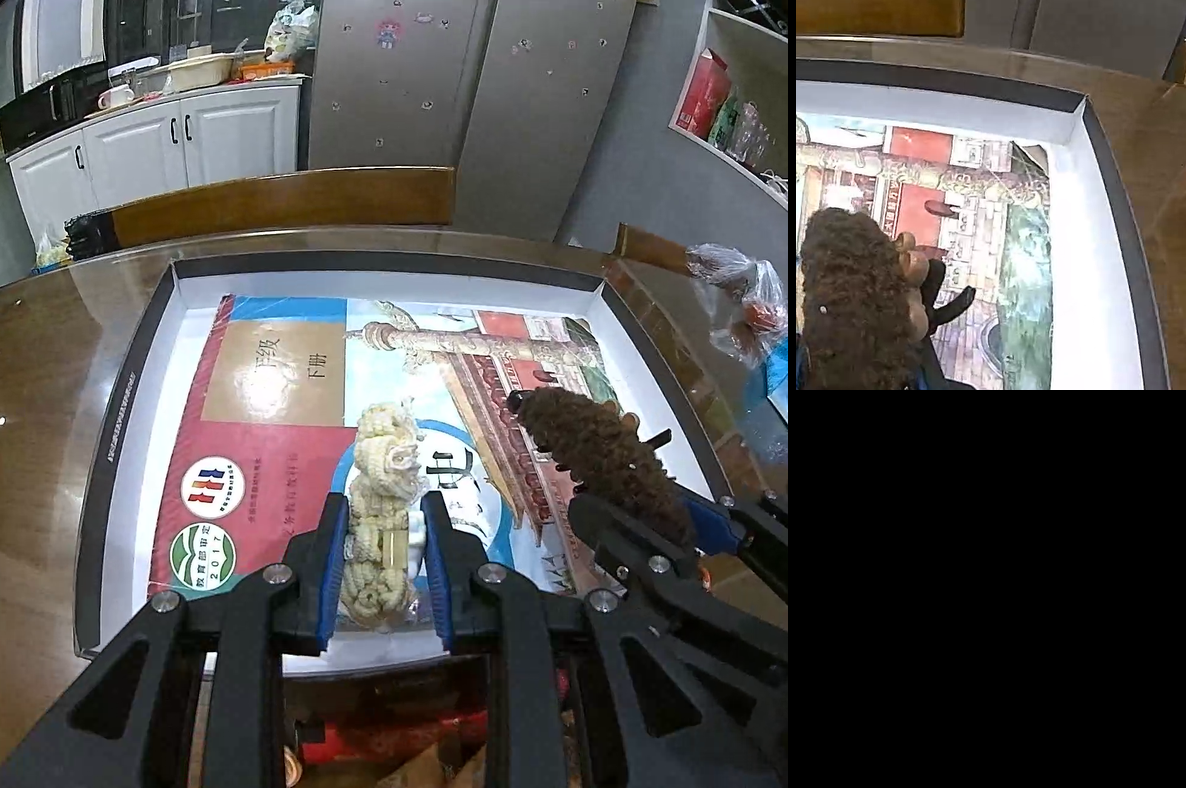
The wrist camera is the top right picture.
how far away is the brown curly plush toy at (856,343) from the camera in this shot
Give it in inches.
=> Close to 3.6 inches.
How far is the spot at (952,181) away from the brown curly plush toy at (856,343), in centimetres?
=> Close to 13.7 centimetres.
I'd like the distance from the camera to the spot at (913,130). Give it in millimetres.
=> It's roughly 241 millimetres from the lens.
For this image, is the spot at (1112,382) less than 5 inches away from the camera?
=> no
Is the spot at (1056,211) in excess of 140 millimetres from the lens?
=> yes
